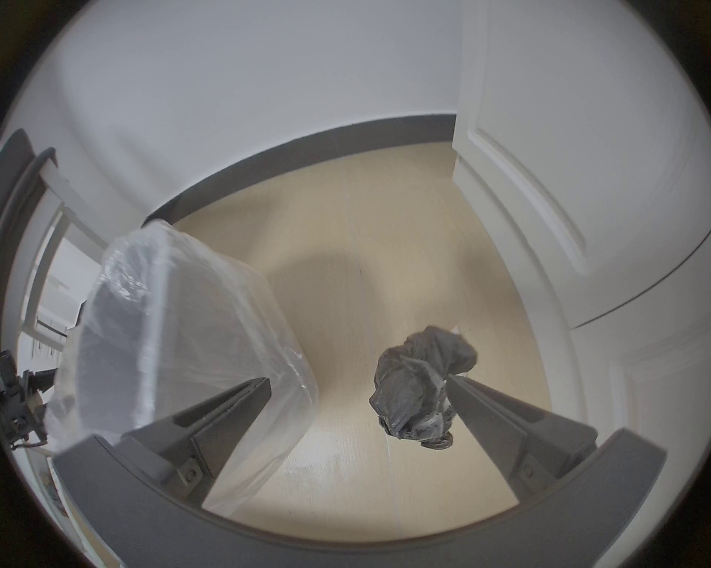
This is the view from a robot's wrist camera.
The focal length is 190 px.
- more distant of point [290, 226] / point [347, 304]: Point [290, 226]
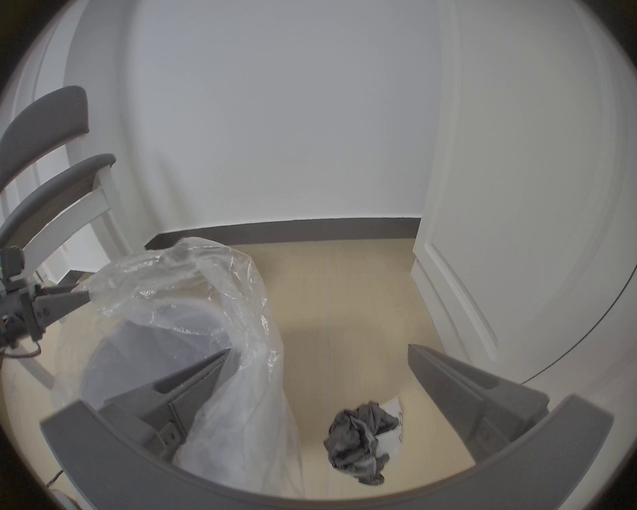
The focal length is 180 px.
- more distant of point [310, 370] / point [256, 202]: Point [256, 202]
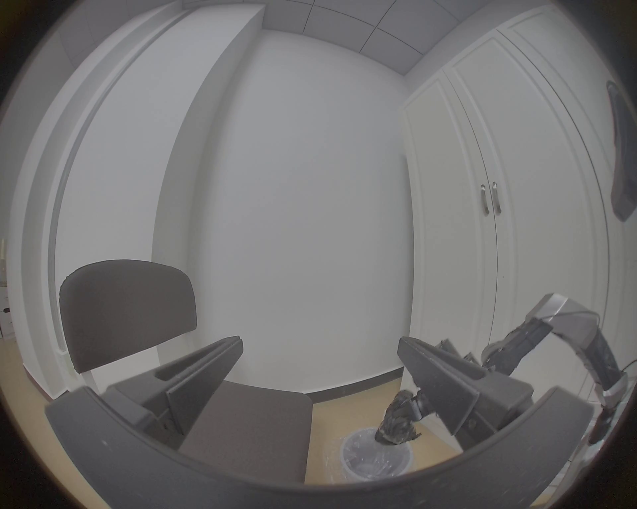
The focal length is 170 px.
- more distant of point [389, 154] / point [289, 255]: Point [389, 154]
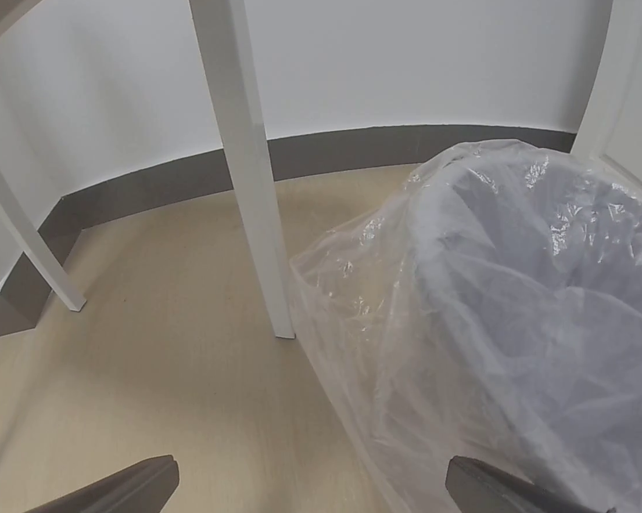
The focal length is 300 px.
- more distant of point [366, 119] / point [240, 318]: Point [366, 119]
